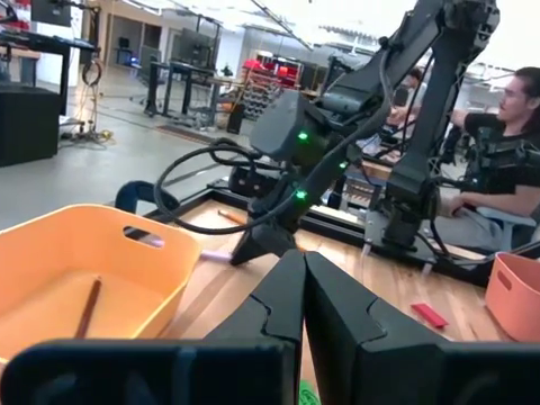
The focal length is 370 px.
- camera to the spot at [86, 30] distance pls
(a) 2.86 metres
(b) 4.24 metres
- (b)
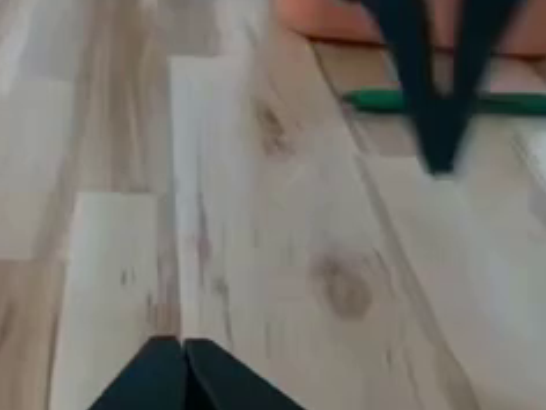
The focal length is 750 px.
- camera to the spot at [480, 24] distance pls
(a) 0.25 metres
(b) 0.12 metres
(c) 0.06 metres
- (a)
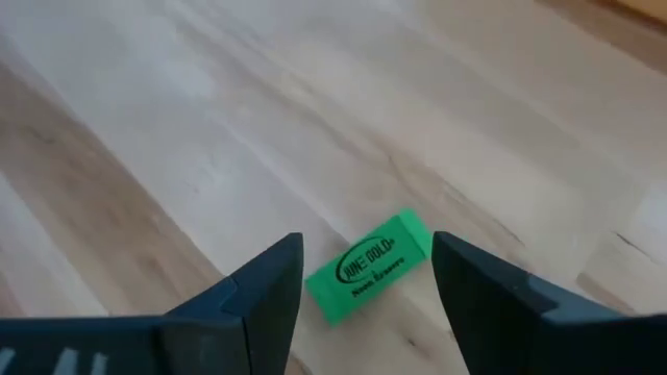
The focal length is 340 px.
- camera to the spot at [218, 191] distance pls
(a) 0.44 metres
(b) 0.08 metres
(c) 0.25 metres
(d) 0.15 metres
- (d)
